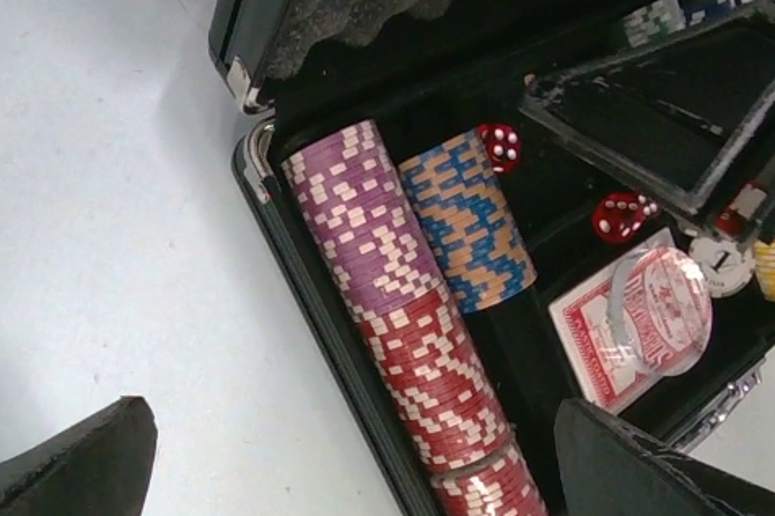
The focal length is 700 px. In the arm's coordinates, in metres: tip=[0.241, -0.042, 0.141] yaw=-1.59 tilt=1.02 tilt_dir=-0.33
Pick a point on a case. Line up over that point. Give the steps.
Case: pixel (396, 31)
Where the gripper would land: (197, 396)
Gap right in the image: about 0.063 m
Gap up in the image: about 0.138 m
Image right, in the arm's axes = (cos(yaw), sin(yaw)) = (cos(-1.59), sin(-1.59)) = (-0.019, -1.000)
Image up, in the arm's axes = (-sin(yaw), cos(yaw)) = (1.000, -0.019)
Move = gap right * image right + gap up * image up = 0.063 * (-0.019, -1.000) + 0.138 * (1.000, -0.019) = (0.137, -0.066) m
Goal = tip + move = (0.241, -0.042) + (0.137, -0.066) = (0.378, -0.108) m
Distance to move = sqrt(0.137^2 + (-0.066)^2) = 0.152 m
Lined up to begin with (within 0.02 m)? 0.152 >= 0.02, so no
